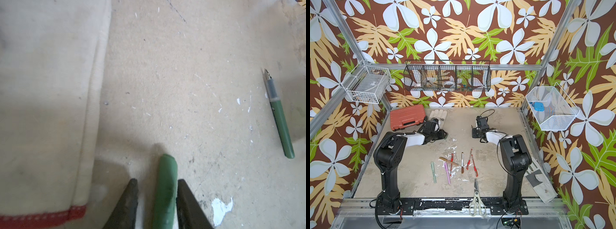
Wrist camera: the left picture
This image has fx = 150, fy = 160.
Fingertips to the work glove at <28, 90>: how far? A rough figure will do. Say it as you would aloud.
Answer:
Nine centimetres.
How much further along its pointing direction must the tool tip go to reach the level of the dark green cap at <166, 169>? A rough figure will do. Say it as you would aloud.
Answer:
One centimetre.
